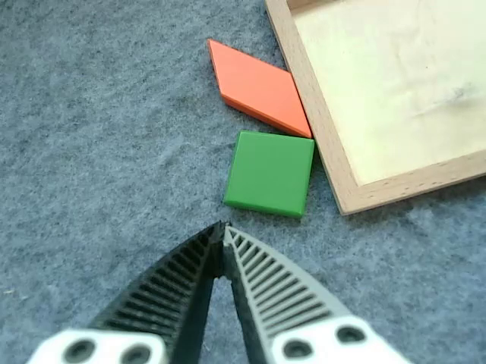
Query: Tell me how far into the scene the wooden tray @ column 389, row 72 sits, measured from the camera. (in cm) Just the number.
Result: 16.3
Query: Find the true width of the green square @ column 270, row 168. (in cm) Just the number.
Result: 3.4
